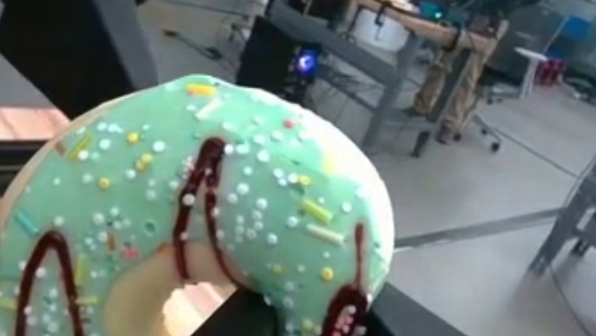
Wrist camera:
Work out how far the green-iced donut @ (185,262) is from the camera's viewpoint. About 0.09 m.
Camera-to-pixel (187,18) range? Somewhere near 4.87 m.
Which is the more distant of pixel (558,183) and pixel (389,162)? I'd go with pixel (558,183).
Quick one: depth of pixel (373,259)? 0.09 m from the camera.
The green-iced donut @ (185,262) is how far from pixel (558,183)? It's about 4.75 m.
